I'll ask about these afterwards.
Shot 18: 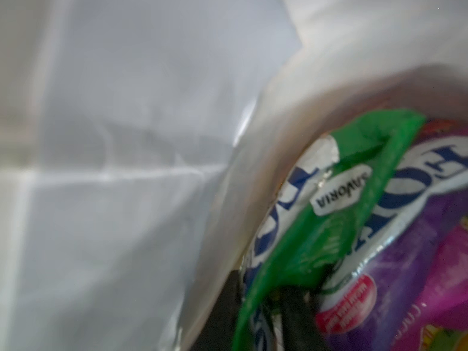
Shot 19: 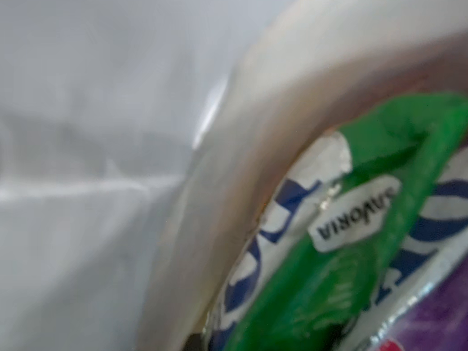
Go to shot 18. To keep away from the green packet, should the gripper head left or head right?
left
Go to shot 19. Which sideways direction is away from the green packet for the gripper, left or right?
left
